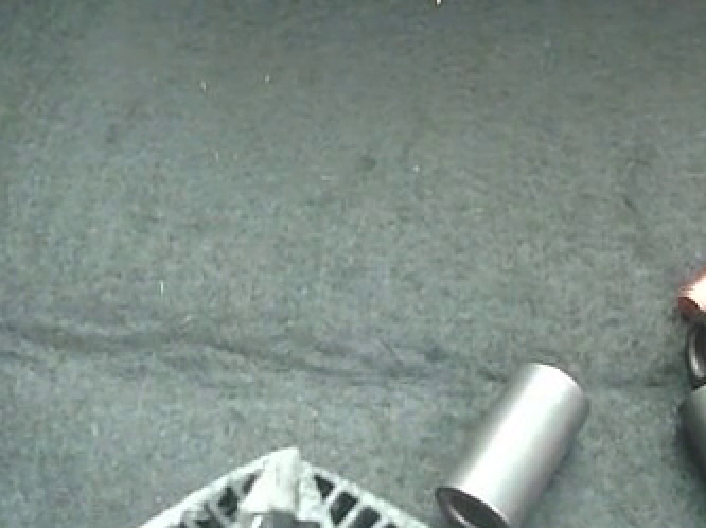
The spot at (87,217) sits 8.8 inches from the camera.
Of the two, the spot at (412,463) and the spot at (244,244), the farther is the spot at (244,244).
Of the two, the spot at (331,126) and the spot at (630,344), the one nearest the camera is the spot at (630,344).
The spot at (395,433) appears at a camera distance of 7.5 inches.
